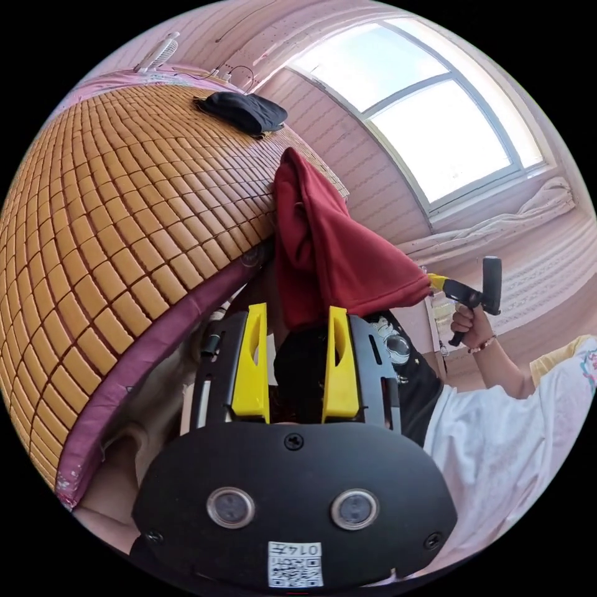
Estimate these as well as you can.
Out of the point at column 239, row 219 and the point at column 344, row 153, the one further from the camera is the point at column 344, row 153.
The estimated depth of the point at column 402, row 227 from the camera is 128.8 cm.
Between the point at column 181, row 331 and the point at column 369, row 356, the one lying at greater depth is the point at column 181, row 331.
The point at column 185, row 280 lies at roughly 14.9 cm from the camera.
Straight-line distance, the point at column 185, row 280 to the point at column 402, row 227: 164.6 cm.
